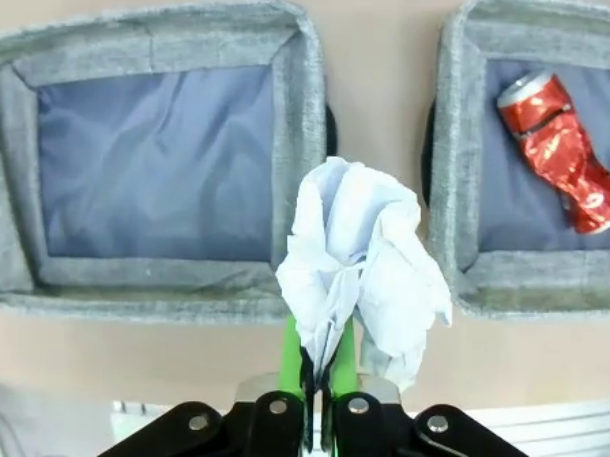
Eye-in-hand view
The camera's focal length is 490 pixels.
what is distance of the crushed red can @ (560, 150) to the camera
Around 33 centimeters.
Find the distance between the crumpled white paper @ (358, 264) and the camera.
I'd say 14 centimeters.
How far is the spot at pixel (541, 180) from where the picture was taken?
That's 37 centimeters.
